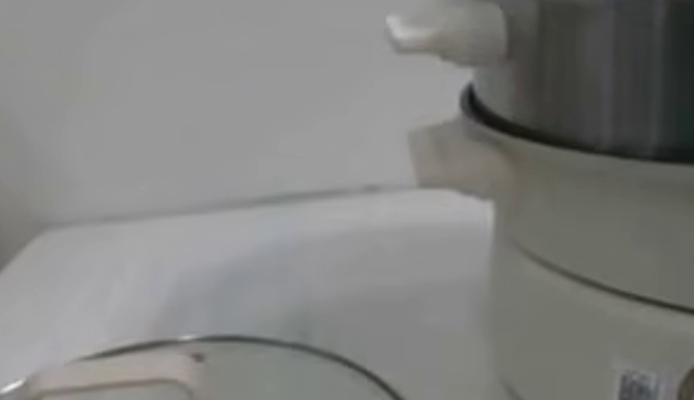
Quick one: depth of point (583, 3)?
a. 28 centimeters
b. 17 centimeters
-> a
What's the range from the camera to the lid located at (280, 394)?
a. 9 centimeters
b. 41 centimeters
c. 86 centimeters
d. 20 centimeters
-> b
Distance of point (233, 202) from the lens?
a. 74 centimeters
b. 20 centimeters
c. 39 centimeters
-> a
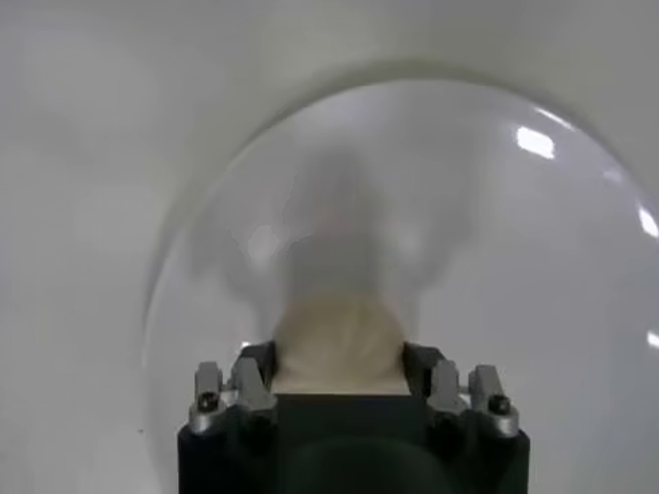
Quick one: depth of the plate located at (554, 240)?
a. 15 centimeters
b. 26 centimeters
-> b
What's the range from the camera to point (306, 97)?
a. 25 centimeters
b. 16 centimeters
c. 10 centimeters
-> a
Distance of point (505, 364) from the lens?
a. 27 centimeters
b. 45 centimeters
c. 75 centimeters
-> a
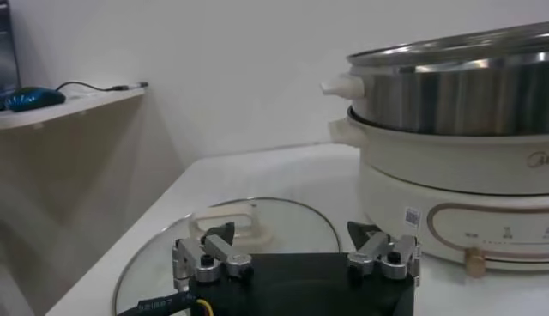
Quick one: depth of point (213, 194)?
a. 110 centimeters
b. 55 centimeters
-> b
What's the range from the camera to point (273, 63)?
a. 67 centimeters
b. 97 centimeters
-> a
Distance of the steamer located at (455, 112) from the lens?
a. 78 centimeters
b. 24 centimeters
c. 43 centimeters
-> b
